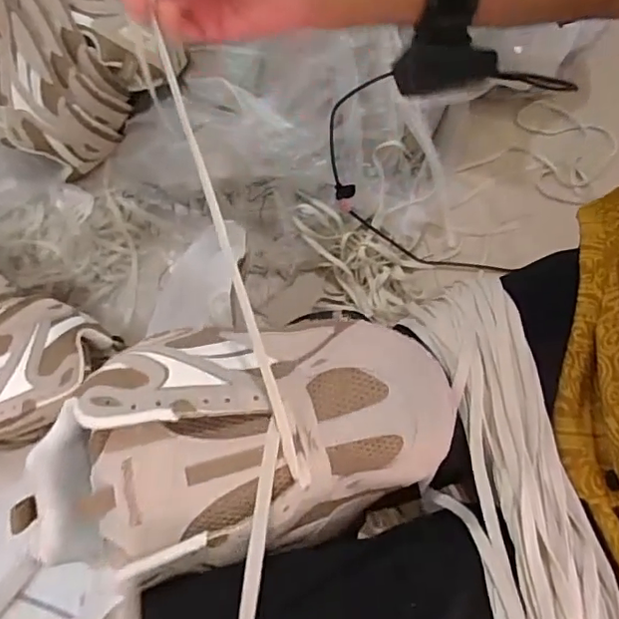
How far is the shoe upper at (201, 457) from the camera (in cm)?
35.0
